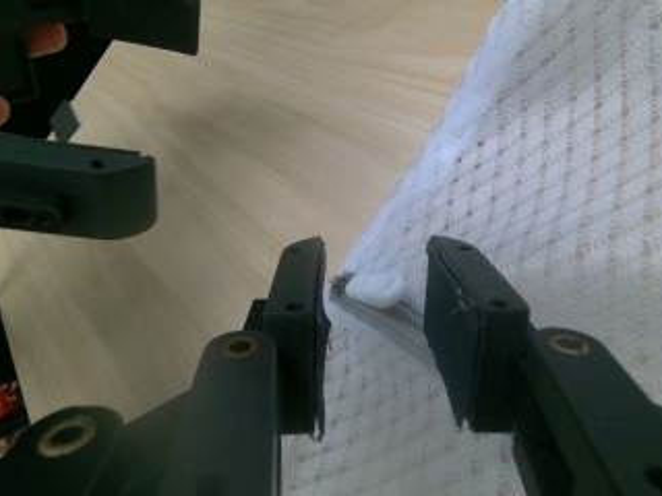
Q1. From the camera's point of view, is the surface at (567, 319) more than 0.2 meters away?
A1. No

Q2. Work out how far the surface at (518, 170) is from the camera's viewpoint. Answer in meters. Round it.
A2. It's 0.13 meters away.

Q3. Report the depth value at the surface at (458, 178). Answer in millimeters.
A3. Its depth is about 135 millimeters.

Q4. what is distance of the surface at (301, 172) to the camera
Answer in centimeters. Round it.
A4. 17 centimeters or so.

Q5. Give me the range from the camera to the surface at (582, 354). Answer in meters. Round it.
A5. I'd estimate 0.06 meters.

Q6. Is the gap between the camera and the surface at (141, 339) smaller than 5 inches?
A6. No

